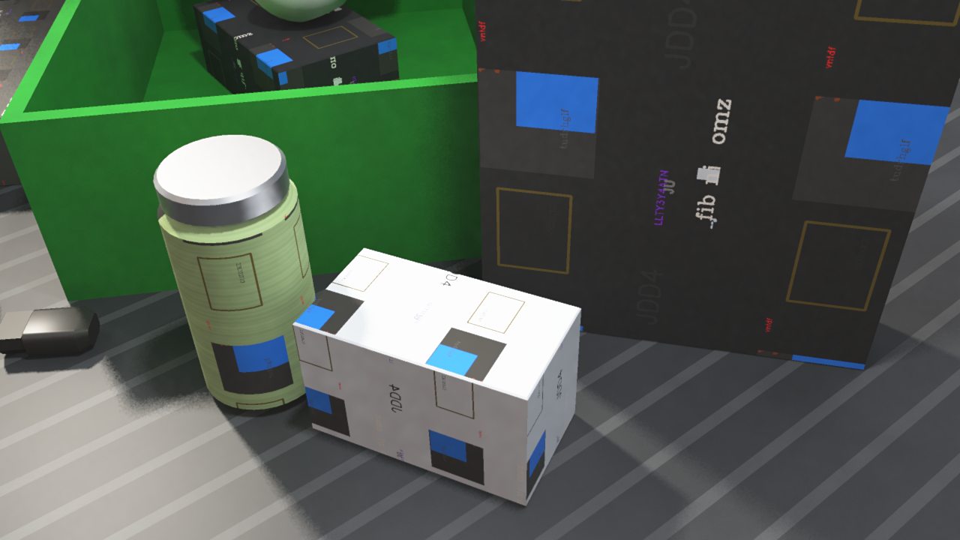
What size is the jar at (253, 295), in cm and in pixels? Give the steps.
Real size ≈ 13.8 cm
Endpoints: (208, 138), (285, 403)
Apparent size = √((285 − 208)² + (403 − 138)²) = 276 px
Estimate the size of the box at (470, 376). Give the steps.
Real size ≈ 14.2 cm
Endpoints: (300, 315), (573, 414)
Apparent size = √((573 − 300)² + (414 − 315)²) = 290 px
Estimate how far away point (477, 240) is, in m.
0.562
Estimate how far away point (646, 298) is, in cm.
48.8
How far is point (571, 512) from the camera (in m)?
0.417
